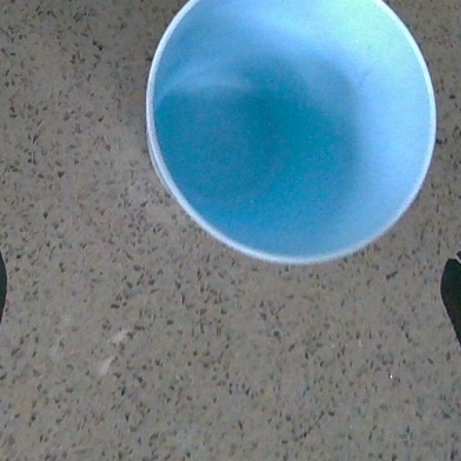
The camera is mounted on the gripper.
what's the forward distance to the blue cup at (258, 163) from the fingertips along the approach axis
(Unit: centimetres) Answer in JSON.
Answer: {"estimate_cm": 10.9}
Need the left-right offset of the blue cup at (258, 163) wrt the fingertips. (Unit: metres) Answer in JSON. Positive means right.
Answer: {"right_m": 0.026}
